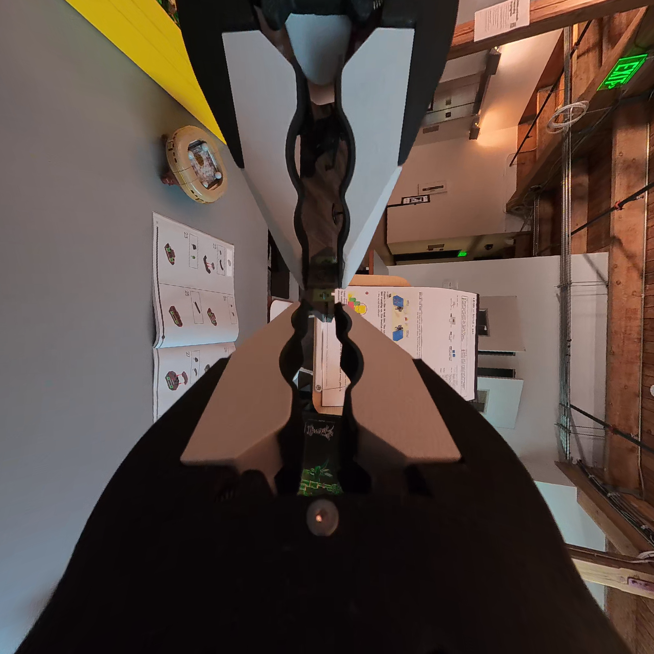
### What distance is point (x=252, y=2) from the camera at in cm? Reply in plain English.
9.4 cm from the camera.

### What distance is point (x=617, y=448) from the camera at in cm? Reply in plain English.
328.5 cm from the camera.

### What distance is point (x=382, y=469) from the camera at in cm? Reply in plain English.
6.8 cm from the camera.

